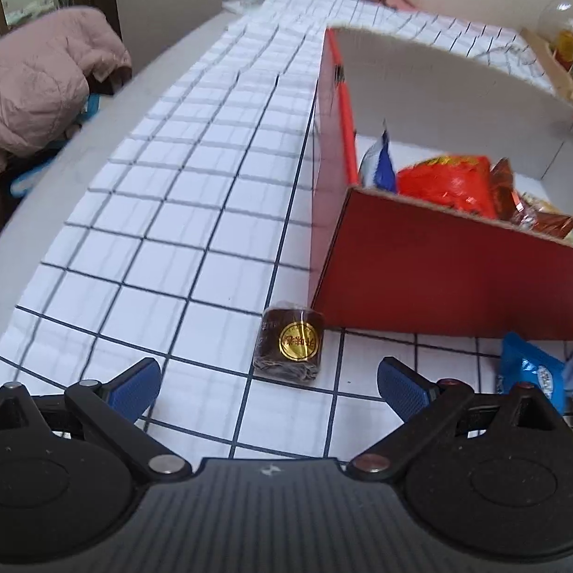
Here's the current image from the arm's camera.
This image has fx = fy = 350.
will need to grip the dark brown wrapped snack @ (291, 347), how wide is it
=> 33mm
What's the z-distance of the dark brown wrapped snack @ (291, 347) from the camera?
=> 168mm
